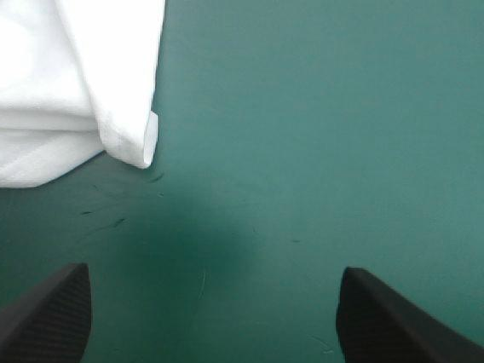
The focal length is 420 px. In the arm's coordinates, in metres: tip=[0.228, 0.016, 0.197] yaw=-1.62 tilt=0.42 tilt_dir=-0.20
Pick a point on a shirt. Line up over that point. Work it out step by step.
Shirt: pixel (123, 127)
Spot straight below the gripper: (197, 251)
Error right in the picture: about -0.042 m
Error up in the picture: about 0.068 m
Picture right, in the arm's axes = (cos(yaw), sin(yaw)) = (cos(-1.62), sin(-1.62)) = (-0.049, -0.999)
Picture up, in the arm's axes = (-sin(yaw), cos(yaw)) = (0.999, -0.049)
Move = error right * picture right + error up * picture up = -0.042 * (-0.049, -0.999) + 0.068 * (0.999, -0.049) = (0.070, 0.039) m
New position = tip + move = (0.228, 0.016) + (0.070, 0.039) = (0.298, 0.055) m
Length of the move = sqrt(0.070^2 + 0.039^2) = 0.080 m
Lined up before moving (within 0.02 m)? 0.080 >= 0.02, so no
